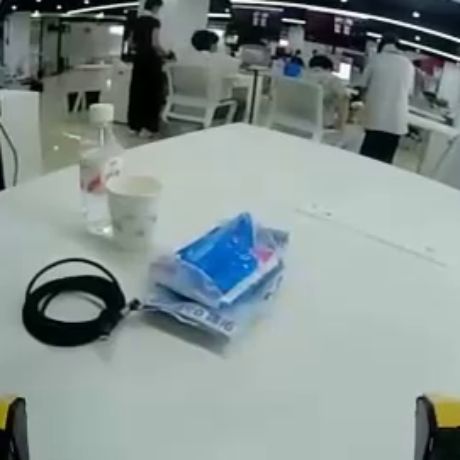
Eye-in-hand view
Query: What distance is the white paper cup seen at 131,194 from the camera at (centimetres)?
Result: 44.5 centimetres
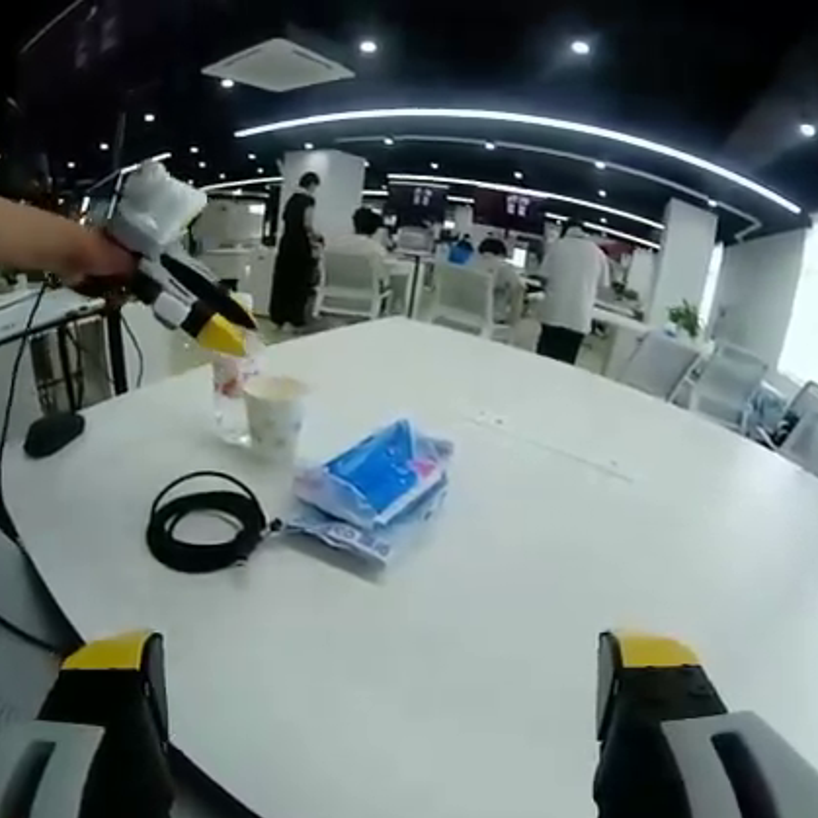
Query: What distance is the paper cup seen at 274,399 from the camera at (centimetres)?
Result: 41.5 centimetres
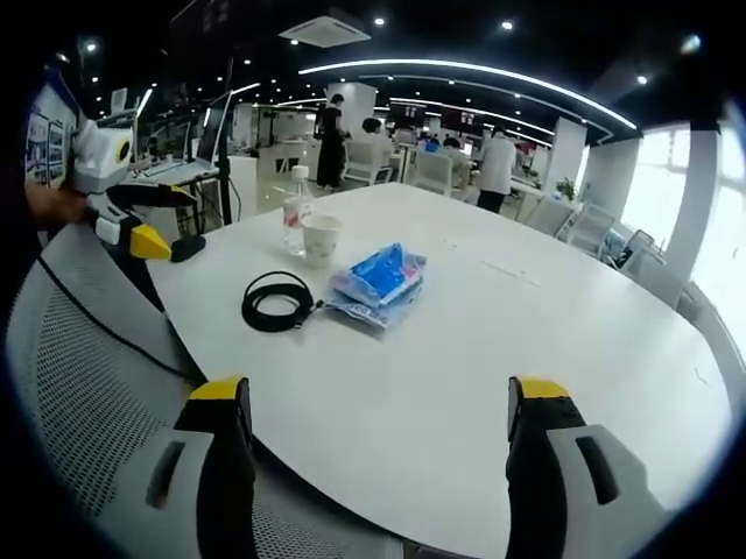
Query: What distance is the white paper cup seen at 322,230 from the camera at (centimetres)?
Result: 40.6 centimetres
